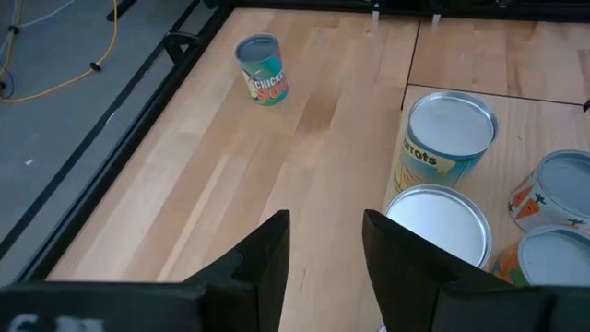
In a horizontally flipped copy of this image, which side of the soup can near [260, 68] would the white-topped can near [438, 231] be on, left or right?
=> left
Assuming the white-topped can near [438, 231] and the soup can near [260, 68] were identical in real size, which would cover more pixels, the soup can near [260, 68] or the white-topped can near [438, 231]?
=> the white-topped can
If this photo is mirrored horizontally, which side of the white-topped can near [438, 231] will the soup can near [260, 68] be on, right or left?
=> right
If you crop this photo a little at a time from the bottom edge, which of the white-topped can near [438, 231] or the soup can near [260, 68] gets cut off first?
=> the white-topped can
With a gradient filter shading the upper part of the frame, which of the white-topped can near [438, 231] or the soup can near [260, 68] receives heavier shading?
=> the soup can
